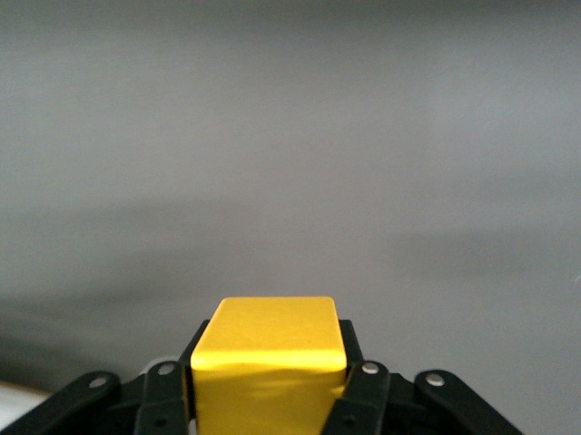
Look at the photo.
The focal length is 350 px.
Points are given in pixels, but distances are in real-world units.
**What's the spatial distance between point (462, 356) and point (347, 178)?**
0.300 metres.

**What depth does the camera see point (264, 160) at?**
0.401 metres.

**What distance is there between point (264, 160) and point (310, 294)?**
0.180 metres.

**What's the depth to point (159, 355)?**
0.473 metres.

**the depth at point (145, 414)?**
0.088 metres.

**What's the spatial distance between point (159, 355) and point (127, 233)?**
0.177 metres.

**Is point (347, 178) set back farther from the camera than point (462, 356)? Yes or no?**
No.

